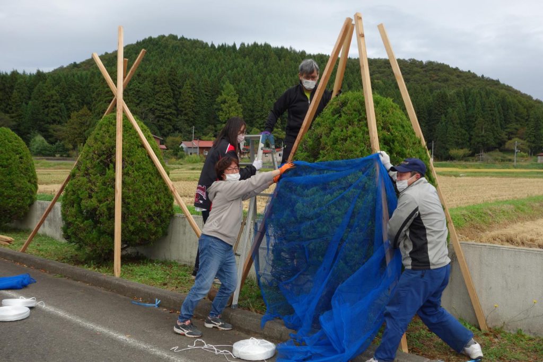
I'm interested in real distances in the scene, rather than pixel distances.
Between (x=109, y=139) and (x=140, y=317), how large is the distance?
3422 millimetres

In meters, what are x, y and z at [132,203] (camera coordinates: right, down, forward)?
(-2.23, 0.36, 7.84)

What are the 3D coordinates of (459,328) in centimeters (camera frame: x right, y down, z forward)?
(167, 131, 434)

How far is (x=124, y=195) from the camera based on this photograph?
7.86 meters

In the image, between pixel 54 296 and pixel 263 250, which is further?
pixel 54 296

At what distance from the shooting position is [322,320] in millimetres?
4441

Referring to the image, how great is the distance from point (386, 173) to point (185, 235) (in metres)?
4.77

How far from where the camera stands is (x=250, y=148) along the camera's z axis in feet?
21.6

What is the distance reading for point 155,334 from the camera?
208 inches

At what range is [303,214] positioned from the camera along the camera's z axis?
4.95 meters

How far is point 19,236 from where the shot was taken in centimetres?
1212

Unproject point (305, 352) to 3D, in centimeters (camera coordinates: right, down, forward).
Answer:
(30, 152, 434)

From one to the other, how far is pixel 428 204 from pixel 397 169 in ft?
1.37

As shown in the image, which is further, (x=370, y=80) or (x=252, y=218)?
(x=252, y=218)

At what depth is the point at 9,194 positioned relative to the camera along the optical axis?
1189cm

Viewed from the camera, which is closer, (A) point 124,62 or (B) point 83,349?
(B) point 83,349

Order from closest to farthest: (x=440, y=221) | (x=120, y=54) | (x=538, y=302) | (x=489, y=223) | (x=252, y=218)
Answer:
1. (x=440, y=221)
2. (x=538, y=302)
3. (x=252, y=218)
4. (x=120, y=54)
5. (x=489, y=223)

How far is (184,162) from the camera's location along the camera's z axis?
63.5m

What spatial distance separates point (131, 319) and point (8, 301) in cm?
161

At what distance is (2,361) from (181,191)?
18.0m

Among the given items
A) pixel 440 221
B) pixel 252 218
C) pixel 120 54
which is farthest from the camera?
pixel 120 54

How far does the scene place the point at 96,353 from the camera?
184 inches

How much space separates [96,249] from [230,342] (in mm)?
3860
